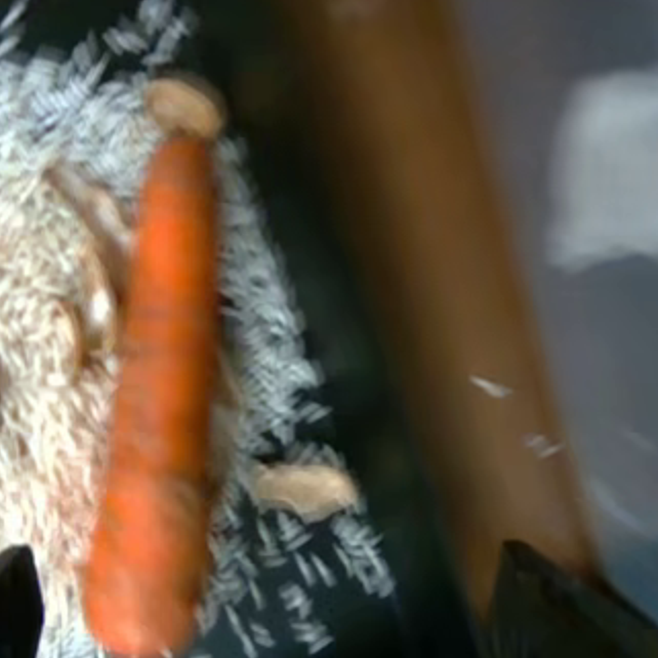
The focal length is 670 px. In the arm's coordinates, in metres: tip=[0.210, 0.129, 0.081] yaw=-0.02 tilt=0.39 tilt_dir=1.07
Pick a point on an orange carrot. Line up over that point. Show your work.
Orange carrot: at (150, 560)
Spot straight below the gripper: (214, 452)
Gap right in the picture ≈ -0.017 m
Gap up in the picture ≈ -0.022 m
Picture right, in the arm's axes = (cos(yaw), sin(yaw)) = (cos(-0.02), sin(-0.02)) = (1.000, -0.020)
Picture up, in the arm's axes = (-sin(yaw), cos(yaw)) = (0.020, 1.000)
Move = gap right × picture right + gap up × picture up = -0.017 × (1.000, -0.020) + (-0.022) × (0.020, 1.000) = (-0.017, -0.022) m
Target = tip + move = (0.210, 0.129) + (-0.017, -0.022) = (0.193, 0.107) m
Distance to move = √((-0.017)² + (-0.022)²) = 0.028 m
Lined up before the move (within 0.02 m)? 0.028 ≥ 0.02, so no
